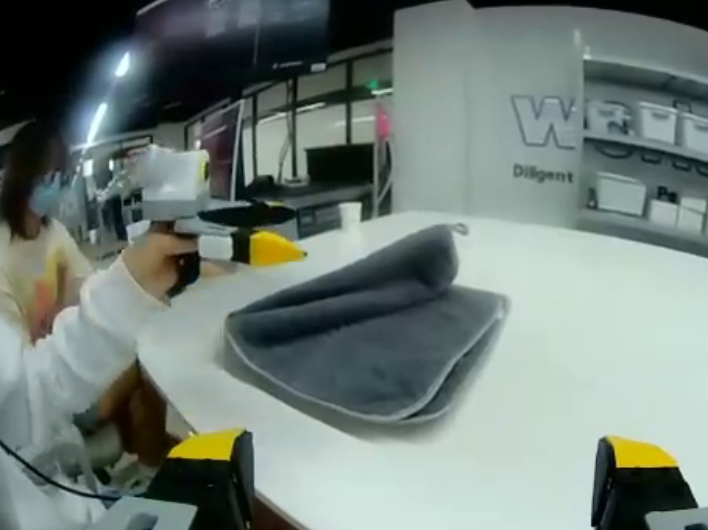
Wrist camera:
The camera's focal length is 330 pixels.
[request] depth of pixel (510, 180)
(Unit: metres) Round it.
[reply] 2.54 metres
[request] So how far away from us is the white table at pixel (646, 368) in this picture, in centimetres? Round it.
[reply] 26 centimetres
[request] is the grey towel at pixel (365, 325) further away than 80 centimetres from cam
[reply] no
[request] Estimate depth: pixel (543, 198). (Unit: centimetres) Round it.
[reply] 241 centimetres
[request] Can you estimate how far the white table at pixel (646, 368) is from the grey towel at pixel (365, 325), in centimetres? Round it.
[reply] 36 centimetres
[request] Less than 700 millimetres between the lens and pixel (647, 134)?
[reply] no
